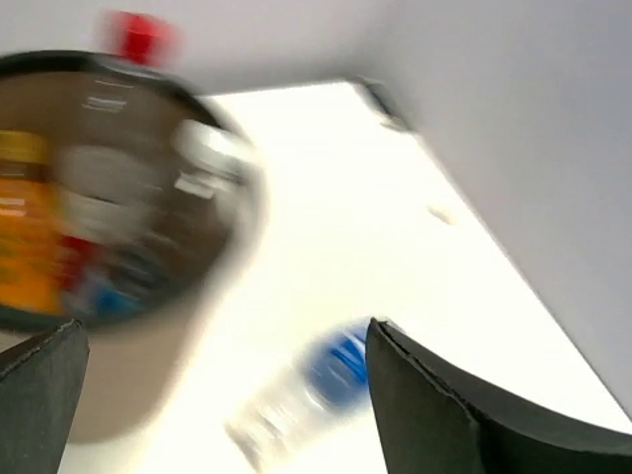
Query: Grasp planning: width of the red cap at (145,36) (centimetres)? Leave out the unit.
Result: 3.0
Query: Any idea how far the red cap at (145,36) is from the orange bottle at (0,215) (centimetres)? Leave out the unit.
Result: 13.4
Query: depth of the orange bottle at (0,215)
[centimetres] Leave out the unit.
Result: 30.8
